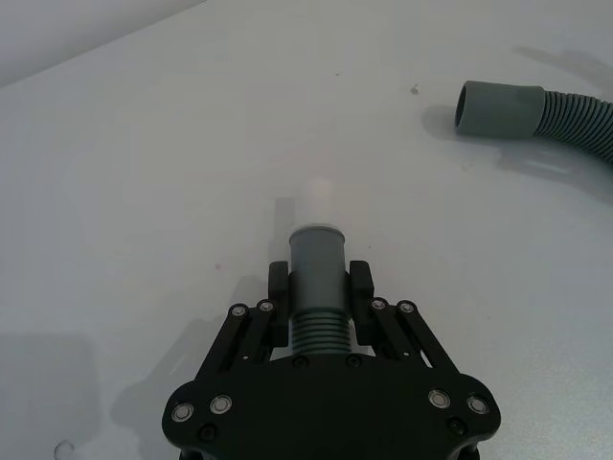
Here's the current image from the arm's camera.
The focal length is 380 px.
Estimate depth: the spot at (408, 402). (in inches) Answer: 4.1 in
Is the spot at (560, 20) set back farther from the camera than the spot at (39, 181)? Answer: yes
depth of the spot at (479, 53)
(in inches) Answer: 10.8 in
